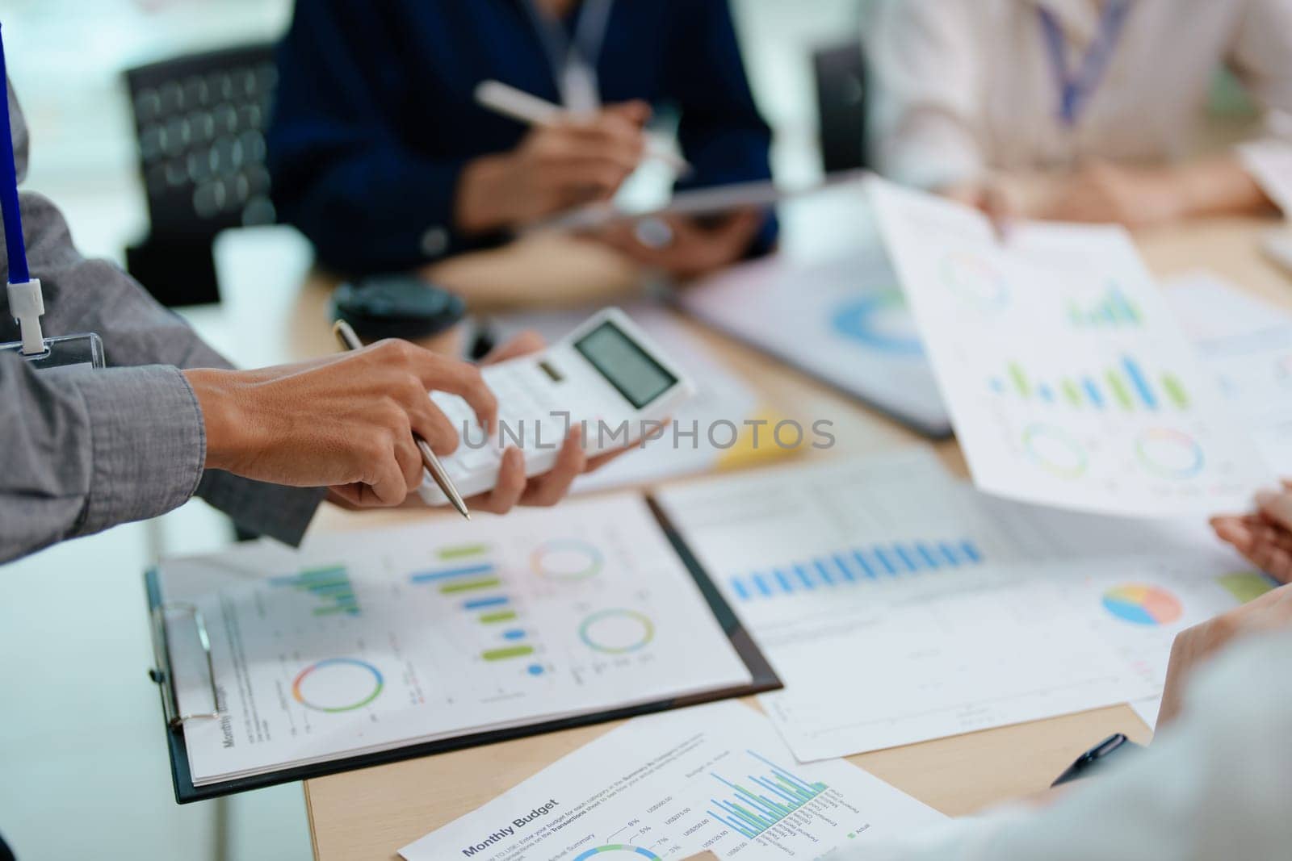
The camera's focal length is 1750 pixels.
How much length does the white pen in hand near 551,115 have? Spell it out.
Fifteen centimetres
between the black clipboard near 443,745 and the white pen in hand near 551,115 which is further from camera
The white pen in hand
How long is the black clipboard near 443,745? Spell it out.
Twenty-eight centimetres
